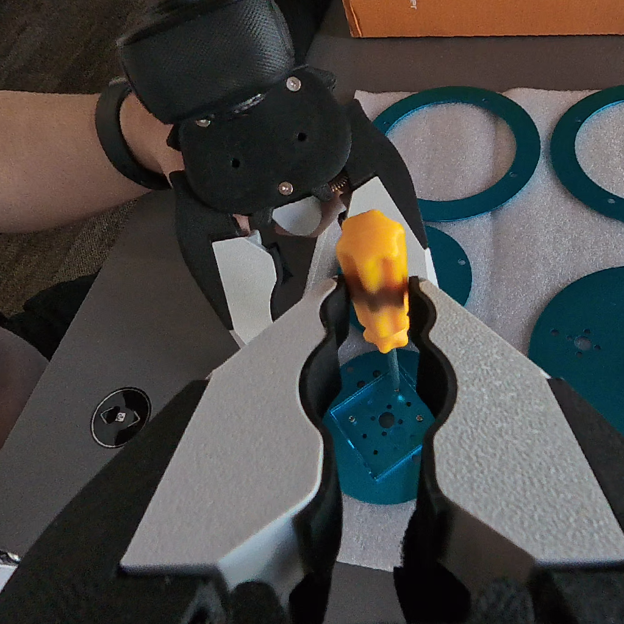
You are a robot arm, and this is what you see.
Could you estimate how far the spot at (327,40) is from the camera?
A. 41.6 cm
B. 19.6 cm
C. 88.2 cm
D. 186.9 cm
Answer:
A
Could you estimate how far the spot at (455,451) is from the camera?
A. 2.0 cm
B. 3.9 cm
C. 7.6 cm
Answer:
C
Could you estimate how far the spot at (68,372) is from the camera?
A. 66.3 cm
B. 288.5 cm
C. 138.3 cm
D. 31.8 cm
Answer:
D
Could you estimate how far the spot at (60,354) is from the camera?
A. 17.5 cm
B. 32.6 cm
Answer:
B
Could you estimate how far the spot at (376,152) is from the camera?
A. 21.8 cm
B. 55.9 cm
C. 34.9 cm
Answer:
A
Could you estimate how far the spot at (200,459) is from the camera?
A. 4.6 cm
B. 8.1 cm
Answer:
B
